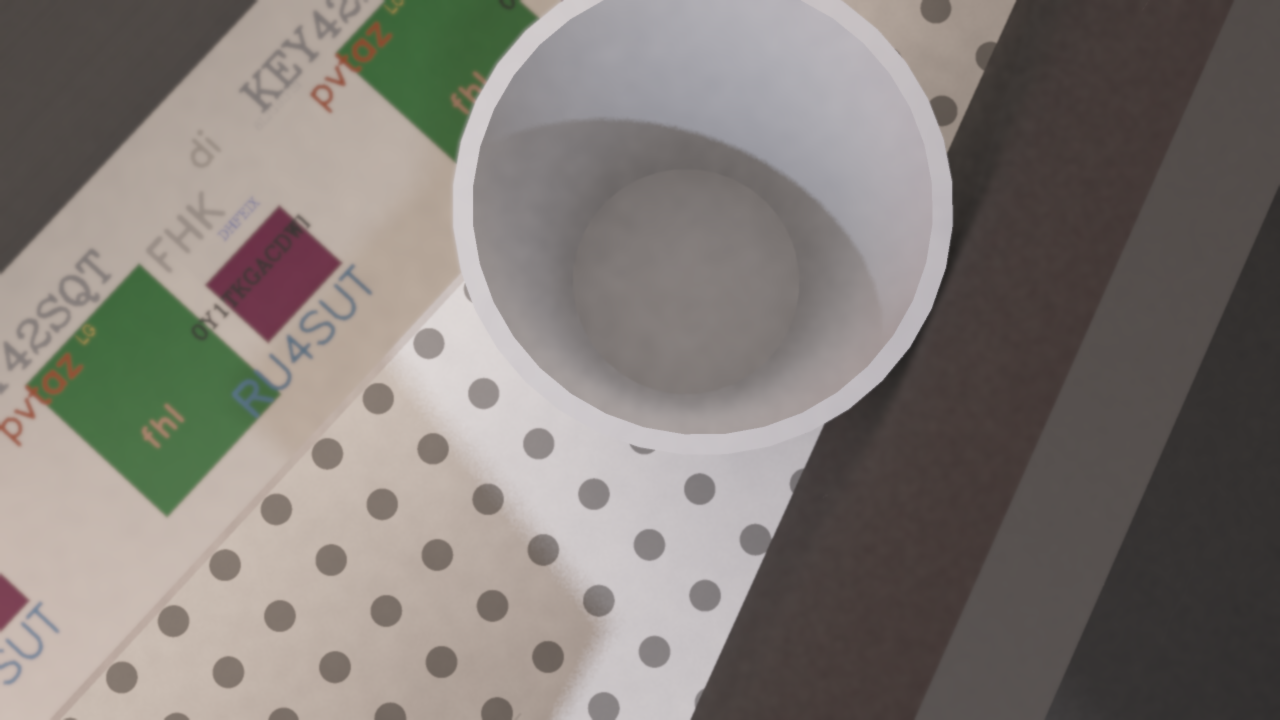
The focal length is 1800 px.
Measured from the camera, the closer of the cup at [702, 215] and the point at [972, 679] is the point at [972, 679].
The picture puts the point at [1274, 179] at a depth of 15.3 cm.
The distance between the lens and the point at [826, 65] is 28.9 cm.
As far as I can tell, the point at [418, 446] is 37.1 cm from the camera.
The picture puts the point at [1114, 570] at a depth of 36.7 cm.
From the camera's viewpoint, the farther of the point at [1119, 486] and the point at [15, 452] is the point at [15, 452].
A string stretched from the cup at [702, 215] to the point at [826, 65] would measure 8.6 cm.
